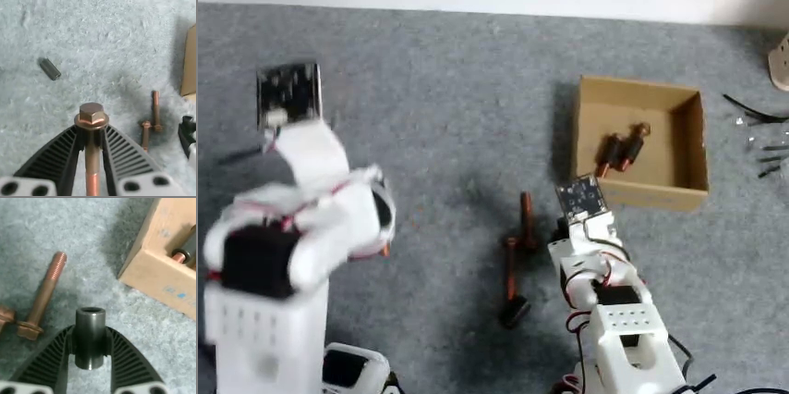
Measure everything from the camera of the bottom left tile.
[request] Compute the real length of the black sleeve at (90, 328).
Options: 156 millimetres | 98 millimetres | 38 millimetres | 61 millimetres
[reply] 38 millimetres
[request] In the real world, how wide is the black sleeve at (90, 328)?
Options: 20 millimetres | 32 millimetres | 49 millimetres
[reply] 20 millimetres
